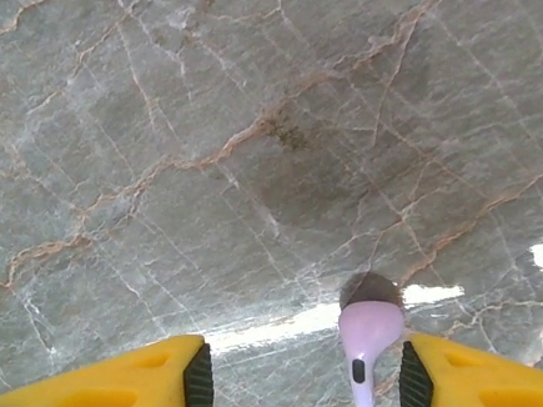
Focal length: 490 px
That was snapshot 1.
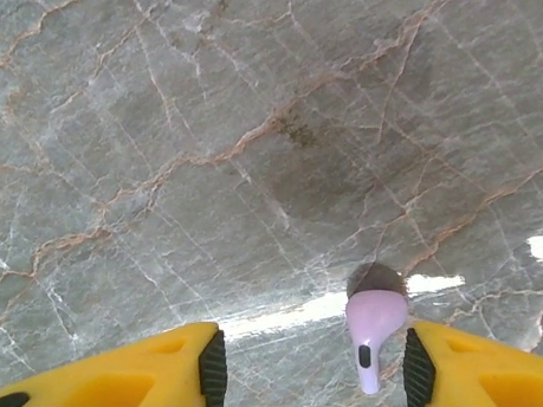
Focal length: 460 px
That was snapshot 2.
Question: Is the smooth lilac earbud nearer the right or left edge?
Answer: Right

